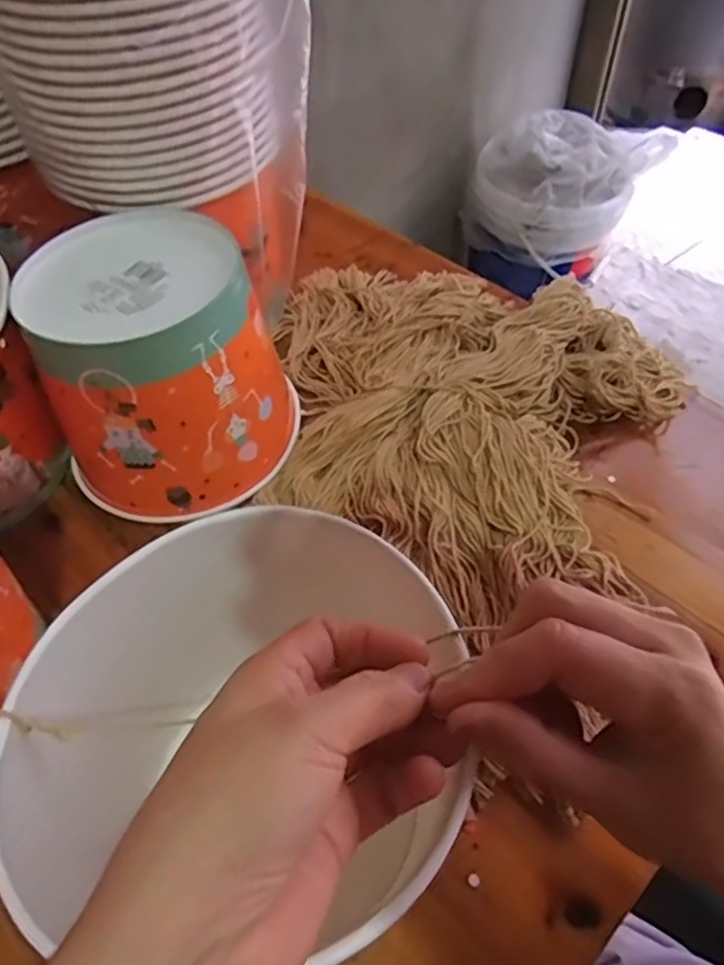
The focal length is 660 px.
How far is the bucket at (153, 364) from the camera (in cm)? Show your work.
Endpoints: (99, 217), (215, 512)
Real size ≈ 20.4 cm
Apparent size = √((215 - 99)² + (512 - 217)²) = 317 px
Distance = focal length · real size / apparent size = 660 · 20.4 / 317 = 42.5 cm
